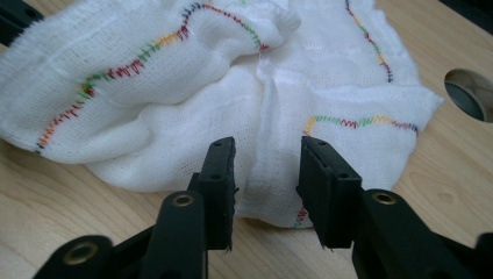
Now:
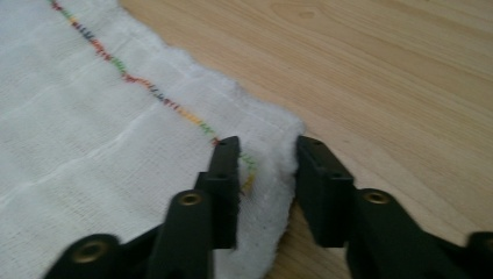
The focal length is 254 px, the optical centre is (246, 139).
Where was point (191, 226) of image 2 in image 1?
on the gripper
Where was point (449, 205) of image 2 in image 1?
out of view
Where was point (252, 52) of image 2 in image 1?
hidden
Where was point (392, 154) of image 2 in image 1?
out of view
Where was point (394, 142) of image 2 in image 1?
out of view
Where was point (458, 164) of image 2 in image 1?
out of view
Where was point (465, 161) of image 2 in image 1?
out of view
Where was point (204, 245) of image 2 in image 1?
on the gripper
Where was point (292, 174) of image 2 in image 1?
moved
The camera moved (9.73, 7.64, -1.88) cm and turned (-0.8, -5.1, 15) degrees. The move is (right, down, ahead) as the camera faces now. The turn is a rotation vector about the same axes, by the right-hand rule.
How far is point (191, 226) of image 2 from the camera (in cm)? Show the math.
In image 1: it moves with the camera, so can't triangulate
Estimated depth ≈ 5.6 cm
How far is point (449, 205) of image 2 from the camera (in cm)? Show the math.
In image 1: out of view, so can't triangulate
Estimated depth ≈ 10.7 cm
